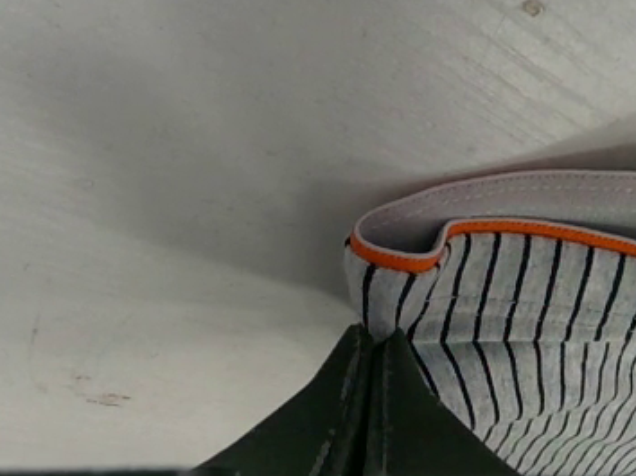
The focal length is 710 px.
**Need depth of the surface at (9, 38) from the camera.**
3.9 in.

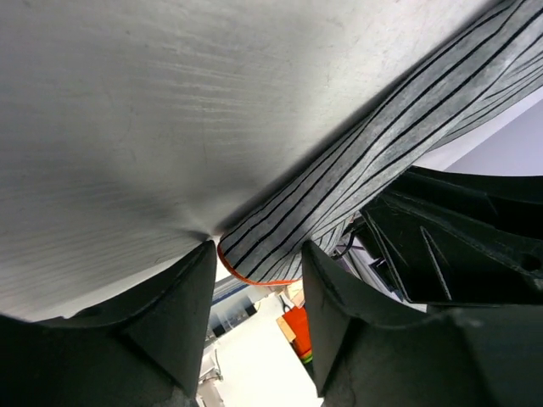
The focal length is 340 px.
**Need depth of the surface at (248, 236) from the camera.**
5.5 in.

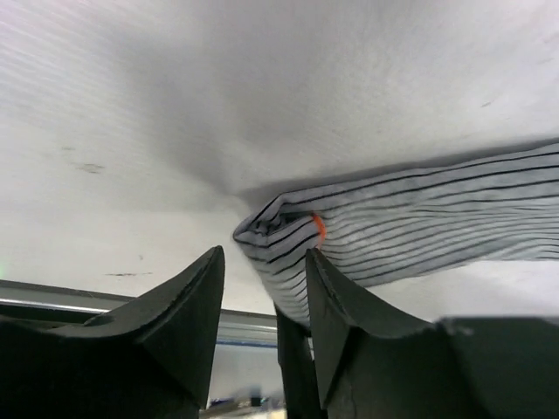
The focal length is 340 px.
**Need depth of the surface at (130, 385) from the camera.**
2.3 in.

